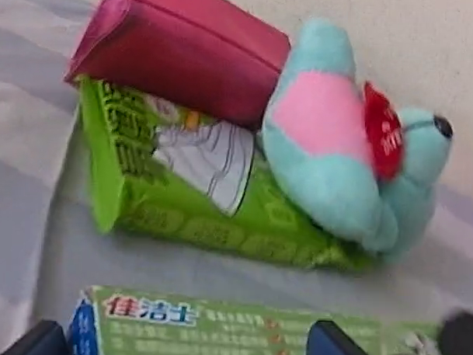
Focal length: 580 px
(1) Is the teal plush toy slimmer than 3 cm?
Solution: No.
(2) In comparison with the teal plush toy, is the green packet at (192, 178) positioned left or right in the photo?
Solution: Left.
